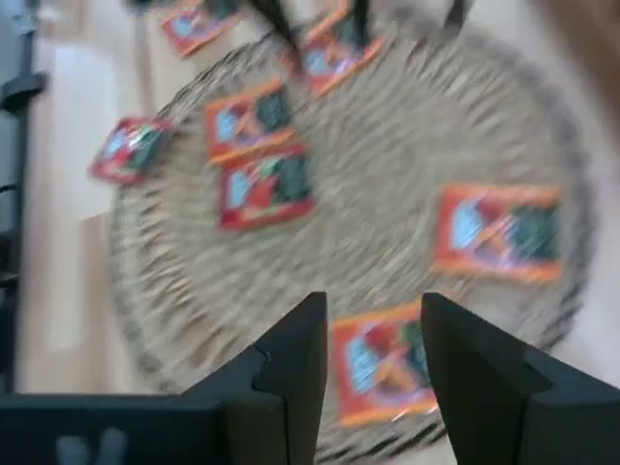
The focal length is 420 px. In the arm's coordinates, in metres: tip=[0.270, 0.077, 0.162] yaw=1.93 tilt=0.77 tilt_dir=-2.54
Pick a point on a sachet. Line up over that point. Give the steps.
Sachet: pixel (379, 368)
Spot straight below the gripper: (412, 363)
Gap right in the picture ~ -0.020 m
Gap up in the picture ~ -0.003 m
Picture right, in the arm's axes = (cos(yaw), sin(yaw)) = (cos(1.93), sin(1.93)) = (-0.352, 0.936)
Picture up, in the arm's axes = (-sin(yaw), cos(yaw)) = (-0.936, -0.352)
Move = gap right * picture right + gap up * picture up = -0.020 * (-0.352, 0.936) + (-0.003) * (-0.936, -0.352) = (0.010, -0.018) m
Target = tip + move = (0.270, 0.077) + (0.010, -0.018) = (0.280, 0.059) m
Distance to move = sqrt(0.010**2 + (-0.018)**2) = 0.021 m
Lined up to begin with (within 0.02 m)? 0.021 >= 0.02, so no
